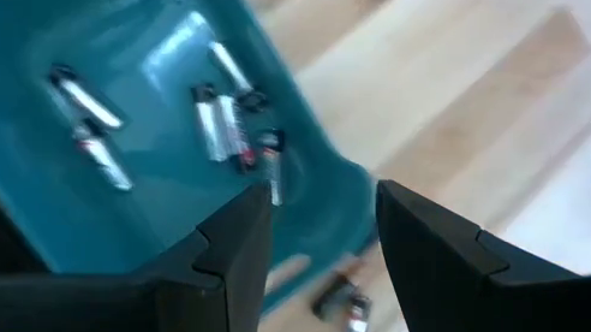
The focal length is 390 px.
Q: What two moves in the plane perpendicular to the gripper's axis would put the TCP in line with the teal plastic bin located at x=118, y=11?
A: 116 millimeters left, 45 millimeters up
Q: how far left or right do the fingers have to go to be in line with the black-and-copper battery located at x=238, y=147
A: 42 millimeters left
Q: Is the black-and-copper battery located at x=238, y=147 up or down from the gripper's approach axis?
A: down
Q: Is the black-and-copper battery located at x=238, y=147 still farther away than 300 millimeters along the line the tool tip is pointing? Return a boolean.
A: false
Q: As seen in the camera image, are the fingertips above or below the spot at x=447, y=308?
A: above
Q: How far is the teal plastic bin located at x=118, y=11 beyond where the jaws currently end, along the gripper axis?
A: 159 millimeters
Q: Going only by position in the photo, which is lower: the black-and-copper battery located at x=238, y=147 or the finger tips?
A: the finger tips
